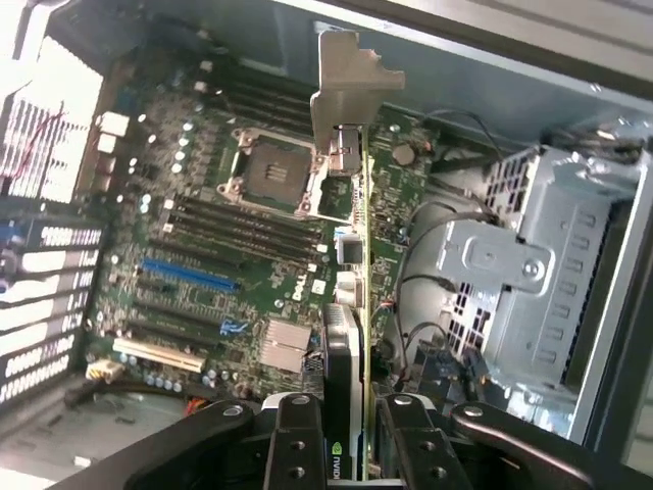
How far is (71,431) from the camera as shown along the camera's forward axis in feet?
0.994

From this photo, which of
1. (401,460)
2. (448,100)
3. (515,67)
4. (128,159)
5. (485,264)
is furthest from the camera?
(128,159)

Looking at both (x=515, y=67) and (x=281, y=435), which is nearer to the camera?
(x=281, y=435)

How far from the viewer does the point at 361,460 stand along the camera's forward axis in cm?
12.3

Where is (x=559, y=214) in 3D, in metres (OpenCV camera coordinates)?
(0.186, -0.028, 0.317)

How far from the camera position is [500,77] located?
0.859 feet

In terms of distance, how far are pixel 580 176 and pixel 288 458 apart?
11.56 inches

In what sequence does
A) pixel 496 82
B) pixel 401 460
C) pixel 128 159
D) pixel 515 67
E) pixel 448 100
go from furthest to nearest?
pixel 128 159 > pixel 448 100 > pixel 496 82 > pixel 515 67 > pixel 401 460

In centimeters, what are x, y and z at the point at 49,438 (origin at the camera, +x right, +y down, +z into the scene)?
(-20.1, 13.7, 28.8)

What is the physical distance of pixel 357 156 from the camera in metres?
0.136

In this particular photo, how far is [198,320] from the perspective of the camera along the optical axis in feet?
1.280

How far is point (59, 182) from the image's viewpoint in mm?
329

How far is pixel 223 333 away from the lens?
0.380 meters

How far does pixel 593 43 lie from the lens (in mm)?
250

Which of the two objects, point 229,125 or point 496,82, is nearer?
point 496,82

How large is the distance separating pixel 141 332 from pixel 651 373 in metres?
0.410

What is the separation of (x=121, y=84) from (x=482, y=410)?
406 millimetres

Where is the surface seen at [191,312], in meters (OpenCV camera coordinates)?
(-0.131, 0.062, 0.391)

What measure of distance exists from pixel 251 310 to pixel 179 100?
21.6 centimetres

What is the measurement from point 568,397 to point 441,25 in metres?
0.267

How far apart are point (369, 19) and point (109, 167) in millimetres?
270

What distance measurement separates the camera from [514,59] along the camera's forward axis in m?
0.246

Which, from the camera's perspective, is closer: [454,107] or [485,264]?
[485,264]
